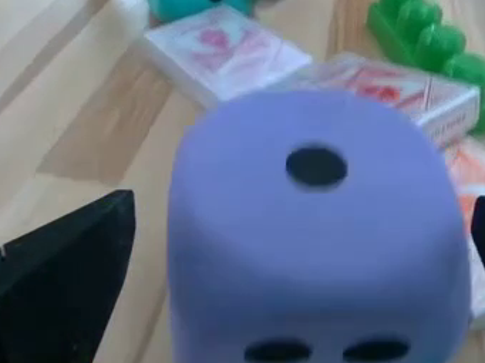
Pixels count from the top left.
[request] If someone said the camera shows the green brick located at x=431, y=49 on the gripper's right, would you agree or disagree? Answer in JSON.
[reply] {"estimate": "agree"}
[request] Splitting the photo into two halves along a vertical line through the gripper, is the green brick located at x=431, y=49 found in the left or right part? Answer in JSON.
[reply] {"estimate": "right"}
